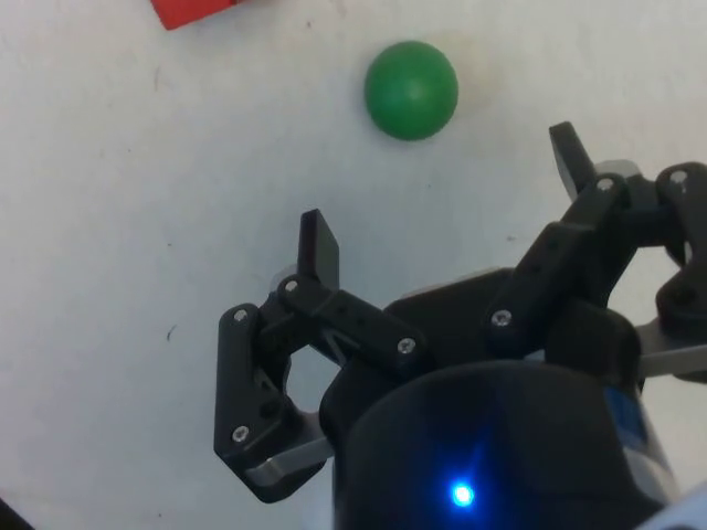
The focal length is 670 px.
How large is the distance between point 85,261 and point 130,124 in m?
0.101

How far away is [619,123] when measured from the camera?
13.49 inches

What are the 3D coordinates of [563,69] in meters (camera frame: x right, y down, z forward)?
(0.100, -0.100, 0.326)

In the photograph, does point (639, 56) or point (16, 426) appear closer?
point (639, 56)

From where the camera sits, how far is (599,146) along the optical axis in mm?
351

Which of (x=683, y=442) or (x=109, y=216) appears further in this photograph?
(x=683, y=442)

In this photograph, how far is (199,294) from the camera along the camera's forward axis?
1.383ft

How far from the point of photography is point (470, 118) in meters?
0.344

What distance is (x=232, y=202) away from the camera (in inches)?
14.91

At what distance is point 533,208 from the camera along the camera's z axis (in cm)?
37.5

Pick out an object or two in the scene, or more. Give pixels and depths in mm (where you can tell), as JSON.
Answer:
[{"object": "red cube", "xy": [197, 10]}, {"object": "green ball", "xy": [411, 91], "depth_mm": 297}]

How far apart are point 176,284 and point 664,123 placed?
0.289 m

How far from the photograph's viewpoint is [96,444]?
0.518 meters

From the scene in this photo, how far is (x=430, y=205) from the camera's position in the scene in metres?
0.376

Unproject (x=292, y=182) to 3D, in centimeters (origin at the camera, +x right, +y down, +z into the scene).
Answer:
(-3.5, -5.2, 36.9)

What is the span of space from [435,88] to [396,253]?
12.2 cm

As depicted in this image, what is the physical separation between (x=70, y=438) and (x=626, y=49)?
458 mm

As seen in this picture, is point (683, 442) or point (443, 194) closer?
point (443, 194)
